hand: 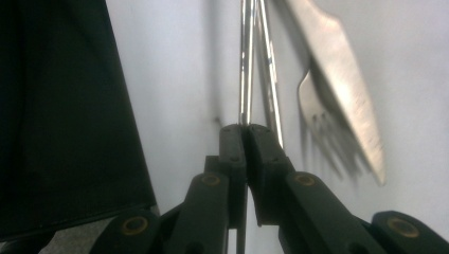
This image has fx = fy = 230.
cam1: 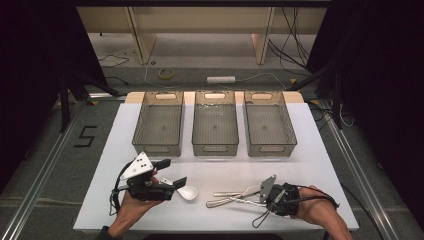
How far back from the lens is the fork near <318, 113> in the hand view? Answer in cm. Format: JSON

{"result_cm": 13.7}

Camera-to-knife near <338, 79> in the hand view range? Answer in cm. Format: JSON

{"result_cm": 12.7}

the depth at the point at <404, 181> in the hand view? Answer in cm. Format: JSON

{"result_cm": 15.2}

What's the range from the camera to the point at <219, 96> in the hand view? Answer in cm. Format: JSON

{"result_cm": 13.4}

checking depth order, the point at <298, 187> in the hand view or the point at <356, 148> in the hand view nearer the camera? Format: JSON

{"result": "point at <298, 187> in the hand view"}

